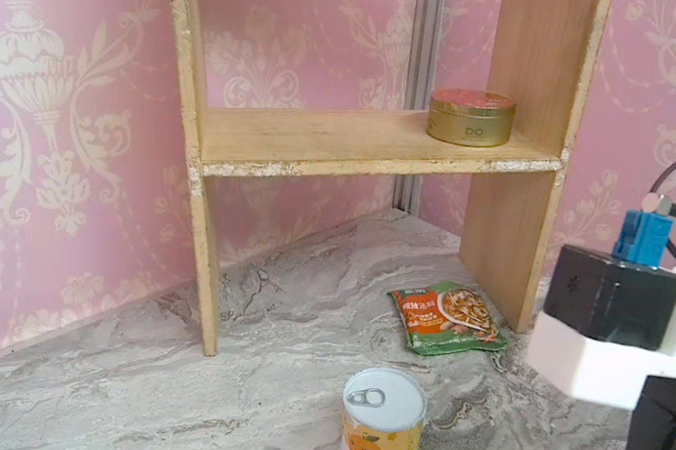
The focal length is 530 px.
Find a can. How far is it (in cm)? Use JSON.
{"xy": [383, 423], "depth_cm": 44.6}
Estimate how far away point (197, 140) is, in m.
0.485
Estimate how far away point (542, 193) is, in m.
0.594
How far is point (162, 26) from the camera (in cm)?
60.6
